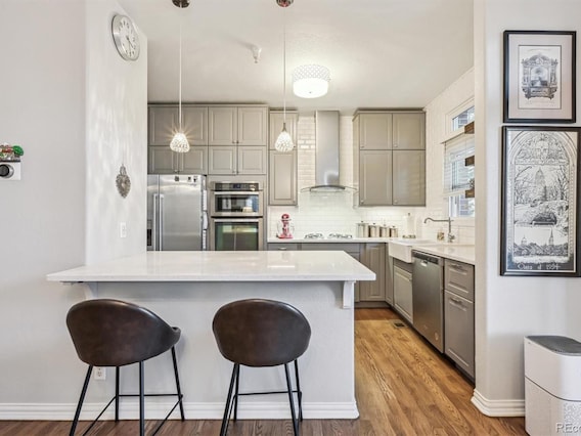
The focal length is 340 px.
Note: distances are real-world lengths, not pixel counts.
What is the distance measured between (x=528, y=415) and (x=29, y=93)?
347 centimetres

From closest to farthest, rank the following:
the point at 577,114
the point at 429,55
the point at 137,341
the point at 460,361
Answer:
the point at 137,341
the point at 577,114
the point at 460,361
the point at 429,55

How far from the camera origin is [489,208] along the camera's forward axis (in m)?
2.05

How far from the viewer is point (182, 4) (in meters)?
2.38

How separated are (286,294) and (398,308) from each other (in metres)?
2.40

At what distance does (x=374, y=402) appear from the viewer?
2.16 m

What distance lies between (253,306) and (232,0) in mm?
2144

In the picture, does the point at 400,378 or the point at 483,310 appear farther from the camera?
the point at 400,378

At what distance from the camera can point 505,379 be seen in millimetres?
2040

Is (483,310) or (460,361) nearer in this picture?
(483,310)

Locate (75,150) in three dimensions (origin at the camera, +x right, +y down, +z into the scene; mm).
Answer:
(-1312, -408, 2066)

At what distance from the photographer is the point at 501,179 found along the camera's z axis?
2037 millimetres

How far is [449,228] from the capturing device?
3922mm

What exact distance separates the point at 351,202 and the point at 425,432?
3.41 m

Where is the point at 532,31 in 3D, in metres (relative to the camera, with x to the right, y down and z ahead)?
(1.47, -1.14, 2.03)

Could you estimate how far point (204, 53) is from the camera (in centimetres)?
312

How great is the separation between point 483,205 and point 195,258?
192 cm

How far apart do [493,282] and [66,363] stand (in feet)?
8.72

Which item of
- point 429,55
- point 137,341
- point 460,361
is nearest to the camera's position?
point 137,341

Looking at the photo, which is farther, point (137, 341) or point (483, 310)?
point (483, 310)

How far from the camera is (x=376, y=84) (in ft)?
12.5

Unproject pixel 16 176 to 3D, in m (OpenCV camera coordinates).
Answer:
(-1.66, -0.25, 2.06)

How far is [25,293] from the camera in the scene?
207cm
